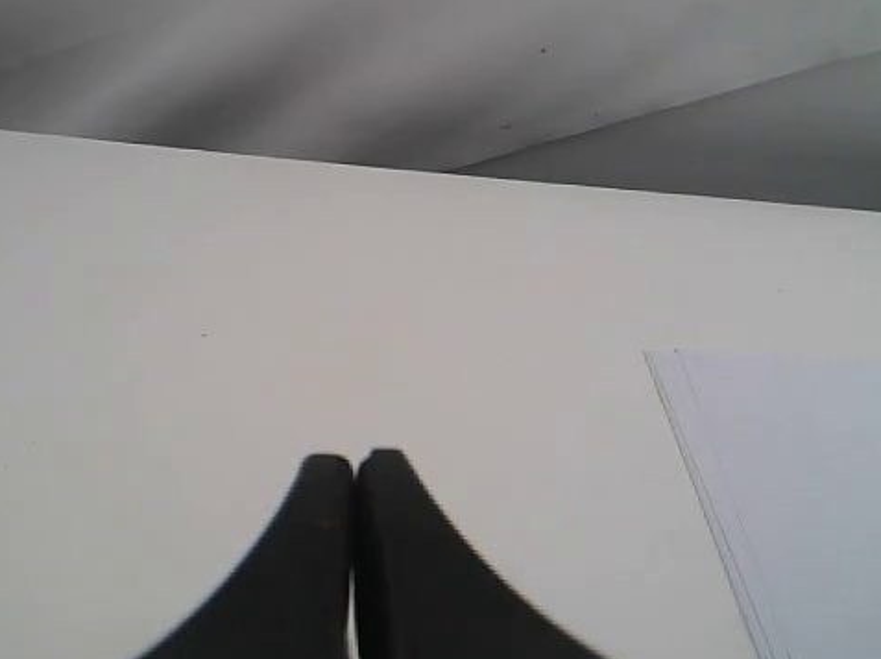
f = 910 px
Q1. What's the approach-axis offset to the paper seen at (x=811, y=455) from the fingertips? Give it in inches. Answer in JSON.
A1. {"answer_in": 10.7}

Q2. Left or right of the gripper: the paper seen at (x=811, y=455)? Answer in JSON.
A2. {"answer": "right"}

